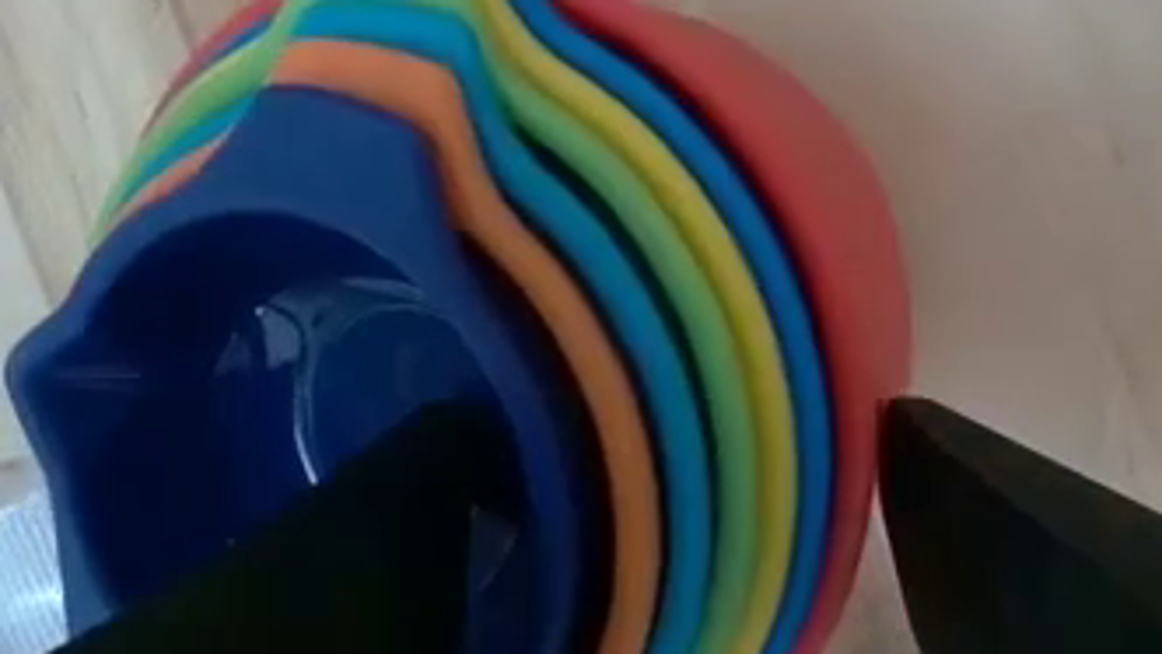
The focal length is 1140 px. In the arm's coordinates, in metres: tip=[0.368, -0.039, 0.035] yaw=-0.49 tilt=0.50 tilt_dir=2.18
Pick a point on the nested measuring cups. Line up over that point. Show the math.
Nested measuring cups: at (495, 320)
Where the gripper would land: (675, 454)
Gap right in the image ≈ -0.006 m
Gap up in the image ≈ 0.016 m
Image right, in the arm's axes = (cos(yaw), sin(yaw)) = (cos(-0.49), sin(-0.49)) = (0.882, -0.471)
Image up, in the arm's axes = (-sin(yaw), cos(yaw)) = (0.471, 0.882)
Move = gap right · image right + gap up · image up = -0.006 · (0.882, -0.471) + 0.016 · (0.471, 0.882) = (0.002, 0.017) m
New position = tip + move = (0.368, -0.039) + (0.002, 0.017) = (0.370, -0.022) m
Distance to move = √(0.002² + 0.017²) = 0.017 m
Lined up already (within 0.02 m)? 0.017 < 0.02, so yes
